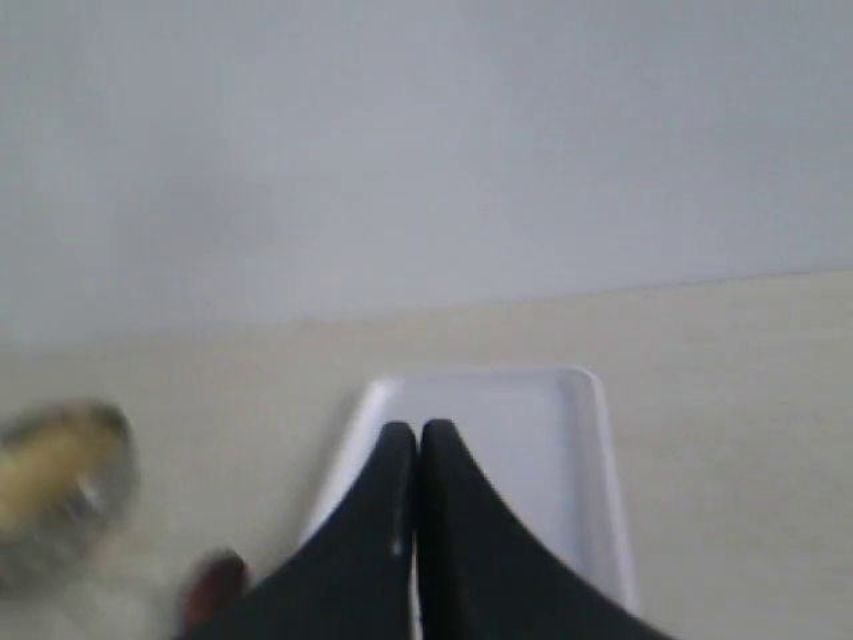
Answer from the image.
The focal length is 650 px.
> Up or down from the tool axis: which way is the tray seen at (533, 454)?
down
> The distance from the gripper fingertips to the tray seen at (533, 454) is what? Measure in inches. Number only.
14.5
